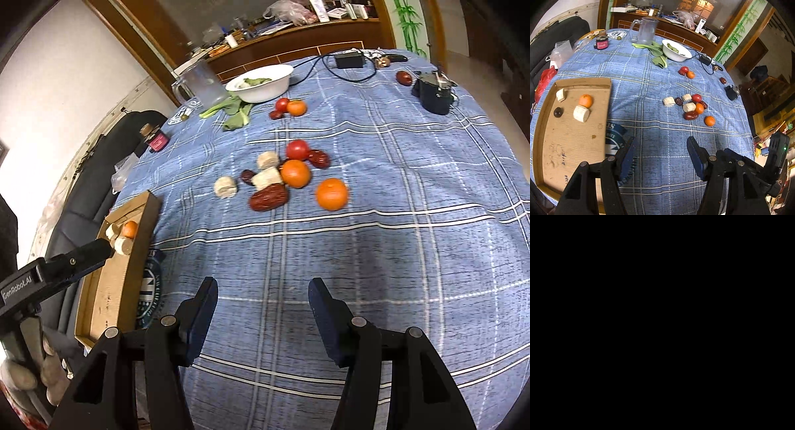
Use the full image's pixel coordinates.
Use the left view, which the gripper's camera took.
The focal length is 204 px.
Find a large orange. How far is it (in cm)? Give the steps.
Position in the image: (332, 194)
Endpoints: (332, 177), (332, 211)
Size in the image = 211 − 177 = 34 px
Real size ≈ 3.3 cm
Distance = focal length × real size ÷ size in the image = 204 × 3.3 ÷ 34 = 19.8 cm
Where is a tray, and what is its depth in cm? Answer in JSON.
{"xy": [115, 281], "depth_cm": 30.3}
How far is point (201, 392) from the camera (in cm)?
15.8
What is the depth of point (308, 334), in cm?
15.5
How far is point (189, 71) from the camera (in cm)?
35.9
